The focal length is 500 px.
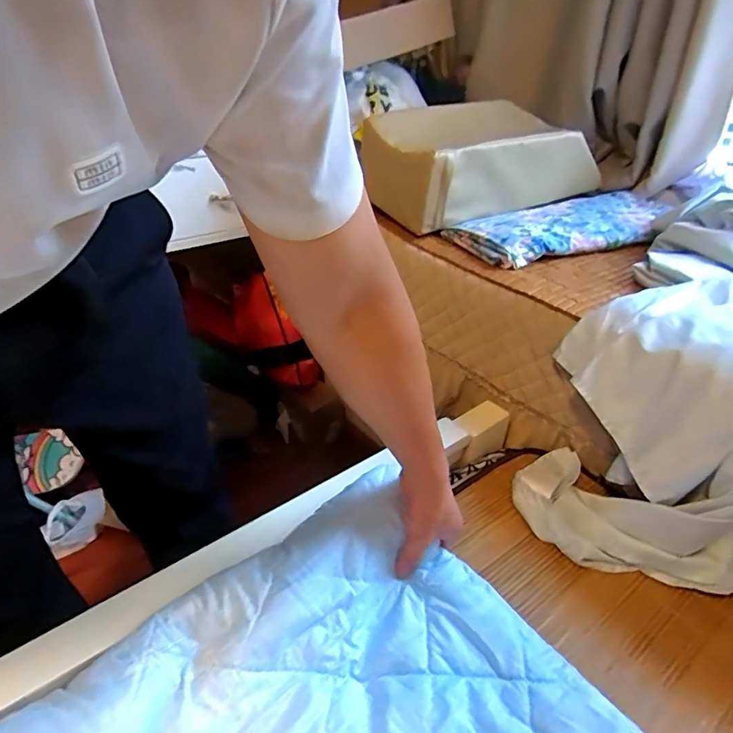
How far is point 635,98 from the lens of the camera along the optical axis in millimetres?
1183

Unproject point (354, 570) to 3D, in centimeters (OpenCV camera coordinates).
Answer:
(-1.3, 22.5, 54.3)

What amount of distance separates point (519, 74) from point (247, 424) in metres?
1.149

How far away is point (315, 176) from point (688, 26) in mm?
1182

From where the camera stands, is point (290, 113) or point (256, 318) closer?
point (290, 113)

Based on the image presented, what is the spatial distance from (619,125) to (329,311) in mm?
1206

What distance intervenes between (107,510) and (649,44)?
1.605m

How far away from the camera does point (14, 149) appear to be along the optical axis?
20.3 centimetres

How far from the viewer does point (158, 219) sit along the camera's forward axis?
52.7cm

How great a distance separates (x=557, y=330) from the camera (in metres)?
0.715

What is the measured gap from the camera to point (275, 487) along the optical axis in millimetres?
1336

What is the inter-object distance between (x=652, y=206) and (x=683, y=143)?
0.759ft

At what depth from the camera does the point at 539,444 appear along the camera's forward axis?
2.664 ft

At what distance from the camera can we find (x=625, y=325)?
665 mm

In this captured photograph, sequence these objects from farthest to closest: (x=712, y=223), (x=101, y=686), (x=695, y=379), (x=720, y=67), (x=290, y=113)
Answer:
1. (x=720, y=67)
2. (x=712, y=223)
3. (x=695, y=379)
4. (x=101, y=686)
5. (x=290, y=113)

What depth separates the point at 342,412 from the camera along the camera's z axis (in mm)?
1367

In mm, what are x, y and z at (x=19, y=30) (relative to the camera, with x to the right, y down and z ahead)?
(-117, -113, 182)

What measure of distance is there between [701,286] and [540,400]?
0.931 ft

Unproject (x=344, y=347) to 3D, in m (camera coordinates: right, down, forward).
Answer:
(-0.018, -0.015, 0.415)

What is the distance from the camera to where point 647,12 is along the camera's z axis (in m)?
1.121

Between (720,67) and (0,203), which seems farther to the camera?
(720,67)

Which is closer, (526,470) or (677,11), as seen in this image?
(526,470)

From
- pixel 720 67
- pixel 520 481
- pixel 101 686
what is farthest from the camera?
pixel 720 67
